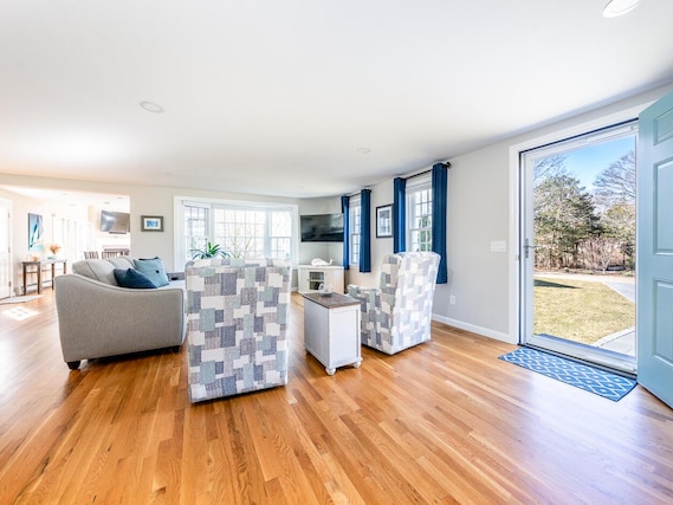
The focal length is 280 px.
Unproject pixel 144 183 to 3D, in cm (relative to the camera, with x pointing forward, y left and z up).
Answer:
(532, 358, 128)

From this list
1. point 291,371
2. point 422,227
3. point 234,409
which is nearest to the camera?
point 234,409

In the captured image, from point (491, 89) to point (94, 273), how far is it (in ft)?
13.0

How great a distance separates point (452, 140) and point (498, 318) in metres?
2.12

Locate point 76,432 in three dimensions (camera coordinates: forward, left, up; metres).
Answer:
(1.67, 1.51, -1.05)

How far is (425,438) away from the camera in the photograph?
1562mm

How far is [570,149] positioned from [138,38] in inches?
141

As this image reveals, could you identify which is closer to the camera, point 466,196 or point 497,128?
point 497,128

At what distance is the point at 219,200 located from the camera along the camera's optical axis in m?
6.05

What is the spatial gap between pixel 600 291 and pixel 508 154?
188 cm

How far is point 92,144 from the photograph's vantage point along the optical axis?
330 centimetres

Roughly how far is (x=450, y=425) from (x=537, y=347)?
1.89m

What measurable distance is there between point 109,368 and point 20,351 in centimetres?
121

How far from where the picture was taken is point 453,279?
12.3 ft

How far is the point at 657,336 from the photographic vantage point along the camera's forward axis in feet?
6.34

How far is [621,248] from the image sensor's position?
2.68 metres

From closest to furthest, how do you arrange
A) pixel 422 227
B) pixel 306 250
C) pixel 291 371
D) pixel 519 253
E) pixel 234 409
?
pixel 234 409, pixel 291 371, pixel 519 253, pixel 422 227, pixel 306 250

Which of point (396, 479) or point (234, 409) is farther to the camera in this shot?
point (234, 409)

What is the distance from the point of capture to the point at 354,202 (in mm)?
6140

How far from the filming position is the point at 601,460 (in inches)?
53.9

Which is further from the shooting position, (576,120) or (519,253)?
(519,253)

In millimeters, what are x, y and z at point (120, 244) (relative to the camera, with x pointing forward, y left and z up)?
(9575, 7255, 275)

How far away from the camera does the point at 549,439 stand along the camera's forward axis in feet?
5.02
